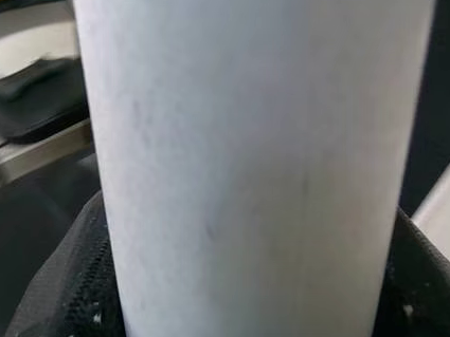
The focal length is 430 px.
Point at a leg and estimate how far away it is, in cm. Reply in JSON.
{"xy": [255, 116], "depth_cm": 5.3}
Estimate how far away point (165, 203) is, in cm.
5.4
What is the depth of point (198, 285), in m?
0.06
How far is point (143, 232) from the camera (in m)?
0.06
